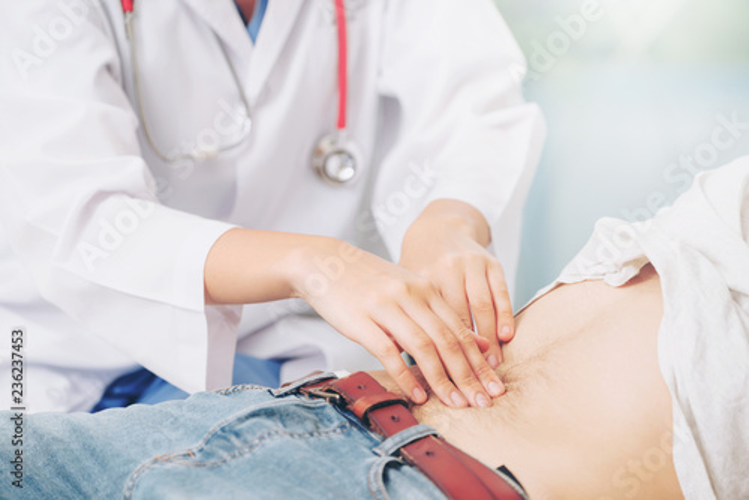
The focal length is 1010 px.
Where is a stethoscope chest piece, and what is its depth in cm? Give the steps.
Position in the image: (337, 159)
Endpoints: (330, 135), (343, 183)
Size in the image = sqrt((343 - 330)^2 + (183 - 135)^2) = 50 px
True size: about 4.5 cm
Depth = focal length * true size / size in the image = 1010 * 4.5 / 50 = 90.9 cm
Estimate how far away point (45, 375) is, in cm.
78.3
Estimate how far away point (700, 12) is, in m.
1.009
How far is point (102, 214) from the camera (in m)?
0.738
